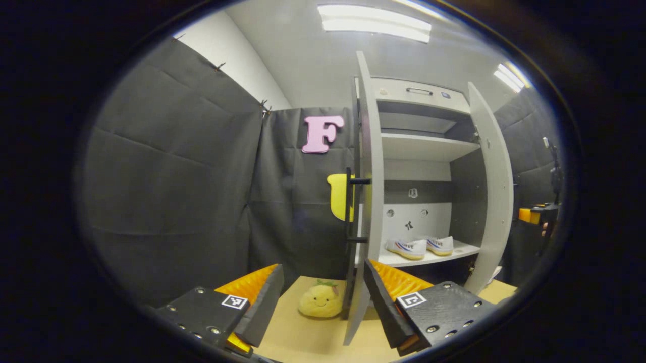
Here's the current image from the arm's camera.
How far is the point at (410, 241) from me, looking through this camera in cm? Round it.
About 69 centimetres.
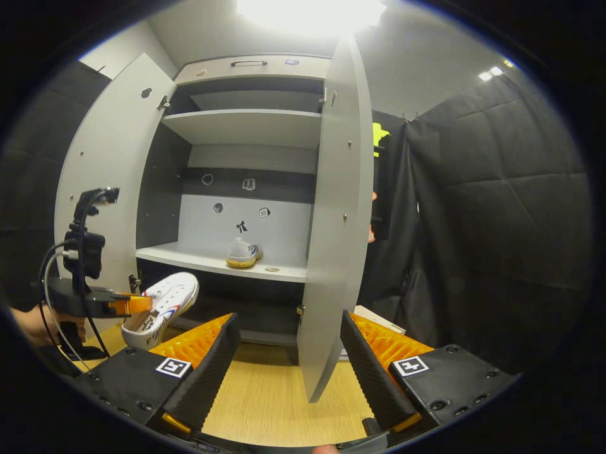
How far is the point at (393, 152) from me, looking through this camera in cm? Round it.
About 107 centimetres.
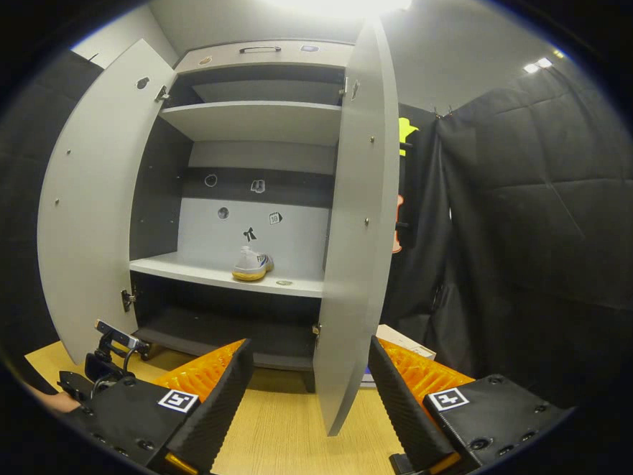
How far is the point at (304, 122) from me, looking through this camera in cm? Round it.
About 51 centimetres.
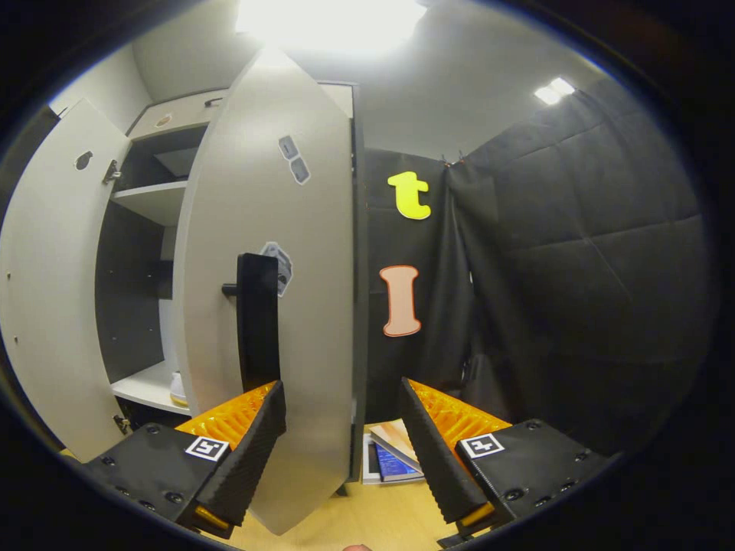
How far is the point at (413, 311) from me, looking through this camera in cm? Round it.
About 100 centimetres.
